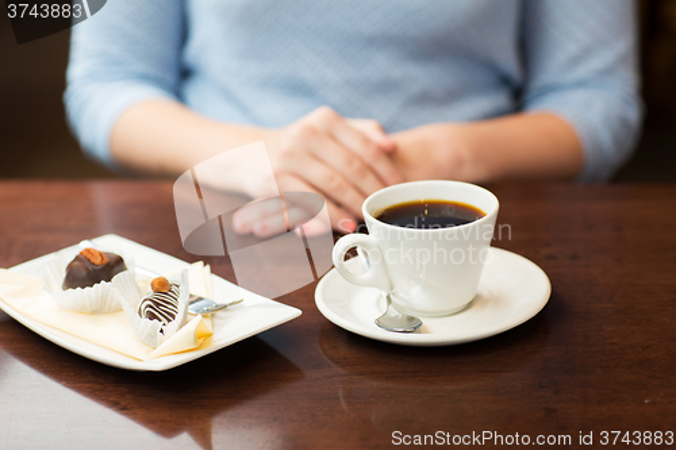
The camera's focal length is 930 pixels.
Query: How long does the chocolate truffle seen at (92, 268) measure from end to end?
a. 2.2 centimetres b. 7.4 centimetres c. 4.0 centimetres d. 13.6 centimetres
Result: c.
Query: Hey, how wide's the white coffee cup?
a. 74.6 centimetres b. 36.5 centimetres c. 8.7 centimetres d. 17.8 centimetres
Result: c.
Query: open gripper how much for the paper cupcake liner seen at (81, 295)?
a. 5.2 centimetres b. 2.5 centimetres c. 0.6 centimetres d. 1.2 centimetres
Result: a.
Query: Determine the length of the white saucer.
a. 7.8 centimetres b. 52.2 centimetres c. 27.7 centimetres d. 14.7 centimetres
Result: d.
